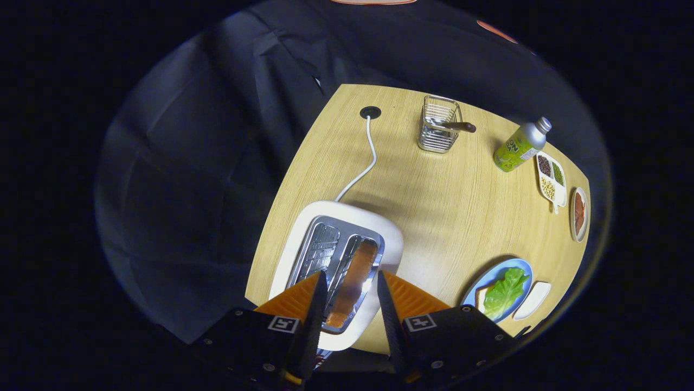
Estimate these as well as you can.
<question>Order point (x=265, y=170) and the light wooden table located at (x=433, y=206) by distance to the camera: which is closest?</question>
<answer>the light wooden table located at (x=433, y=206)</answer>
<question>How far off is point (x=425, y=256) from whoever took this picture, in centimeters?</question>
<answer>32.1 centimeters</answer>
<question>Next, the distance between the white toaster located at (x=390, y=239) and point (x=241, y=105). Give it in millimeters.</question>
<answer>818 millimeters</answer>
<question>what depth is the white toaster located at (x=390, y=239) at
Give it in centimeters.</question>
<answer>17.9 centimeters</answer>
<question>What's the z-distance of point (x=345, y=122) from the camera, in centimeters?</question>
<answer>46.0 centimeters</answer>
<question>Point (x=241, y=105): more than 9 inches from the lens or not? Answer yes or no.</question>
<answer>yes</answer>
